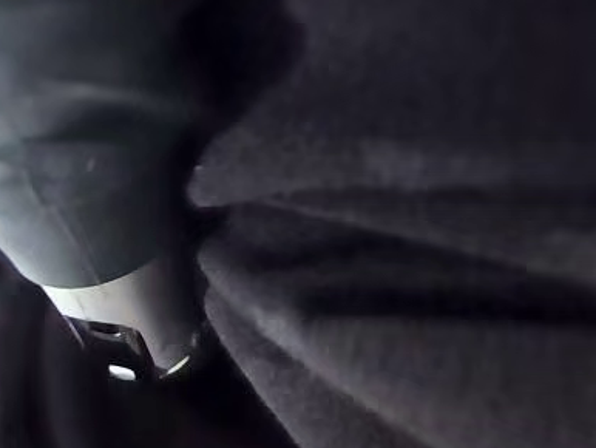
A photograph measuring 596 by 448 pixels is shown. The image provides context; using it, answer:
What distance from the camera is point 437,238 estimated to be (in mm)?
67

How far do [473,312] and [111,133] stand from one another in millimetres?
58

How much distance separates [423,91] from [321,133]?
0.015 meters

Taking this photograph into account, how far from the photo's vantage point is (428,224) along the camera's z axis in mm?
68

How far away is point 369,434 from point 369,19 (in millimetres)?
62

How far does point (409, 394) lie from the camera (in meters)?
0.068

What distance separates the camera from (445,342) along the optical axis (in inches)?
2.53

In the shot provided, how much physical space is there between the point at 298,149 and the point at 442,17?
2.6 cm

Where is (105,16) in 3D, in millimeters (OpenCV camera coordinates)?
(-27, -30, 62)

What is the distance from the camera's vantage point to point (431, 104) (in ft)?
0.220

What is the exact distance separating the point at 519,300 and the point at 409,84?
3.1 cm

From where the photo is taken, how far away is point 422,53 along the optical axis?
0.223 feet

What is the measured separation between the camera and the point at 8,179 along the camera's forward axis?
0.233 feet

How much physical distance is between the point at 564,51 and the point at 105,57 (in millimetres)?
59

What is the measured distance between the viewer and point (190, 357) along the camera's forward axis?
8.7 cm

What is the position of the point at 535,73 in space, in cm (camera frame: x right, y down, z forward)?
(2.8, -1.8, 6.2)

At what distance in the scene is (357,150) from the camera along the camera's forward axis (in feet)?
0.234

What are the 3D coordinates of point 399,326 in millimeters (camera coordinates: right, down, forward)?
(14, 14, 69)
